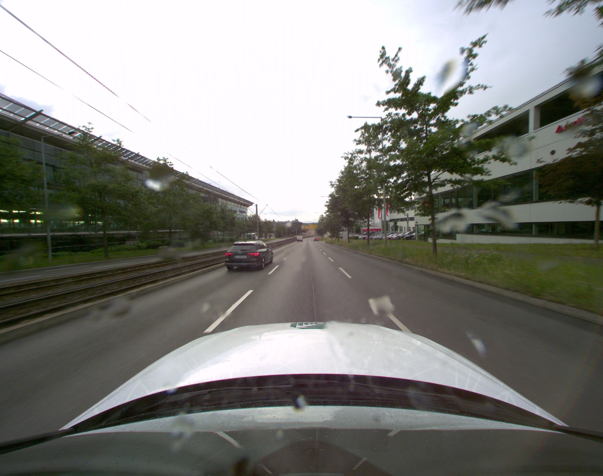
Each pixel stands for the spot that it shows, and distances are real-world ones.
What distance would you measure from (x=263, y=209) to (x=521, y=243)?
32.0 meters

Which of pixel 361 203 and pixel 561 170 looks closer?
pixel 561 170

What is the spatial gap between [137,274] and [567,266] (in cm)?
1548

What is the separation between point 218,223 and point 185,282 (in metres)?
44.7

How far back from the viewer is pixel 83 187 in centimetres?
2265

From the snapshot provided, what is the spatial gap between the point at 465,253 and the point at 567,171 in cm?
705

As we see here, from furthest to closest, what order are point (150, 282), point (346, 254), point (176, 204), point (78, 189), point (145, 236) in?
point (176, 204) > point (145, 236) > point (78, 189) > point (346, 254) > point (150, 282)

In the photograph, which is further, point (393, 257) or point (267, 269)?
point (393, 257)

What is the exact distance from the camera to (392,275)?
29.5 ft

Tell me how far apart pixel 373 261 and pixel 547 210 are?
13.8 meters

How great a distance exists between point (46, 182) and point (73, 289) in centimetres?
2044

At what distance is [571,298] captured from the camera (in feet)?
14.6

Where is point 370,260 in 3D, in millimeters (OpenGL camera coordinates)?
(4091, -1492, -14176)

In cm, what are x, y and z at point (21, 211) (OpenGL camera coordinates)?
(-2346, 208, -1865)

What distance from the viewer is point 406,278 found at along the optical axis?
8.06 m

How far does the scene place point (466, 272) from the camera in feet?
25.5

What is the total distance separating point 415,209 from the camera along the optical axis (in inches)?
478

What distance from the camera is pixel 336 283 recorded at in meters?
7.45

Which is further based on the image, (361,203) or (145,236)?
(145,236)

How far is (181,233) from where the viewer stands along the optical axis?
4816cm

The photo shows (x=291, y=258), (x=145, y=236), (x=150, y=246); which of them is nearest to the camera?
(x=291, y=258)

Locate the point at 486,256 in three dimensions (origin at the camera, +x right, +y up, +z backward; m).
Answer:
(7.29, -0.78, -9.09)

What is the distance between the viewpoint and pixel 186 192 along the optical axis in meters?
37.6
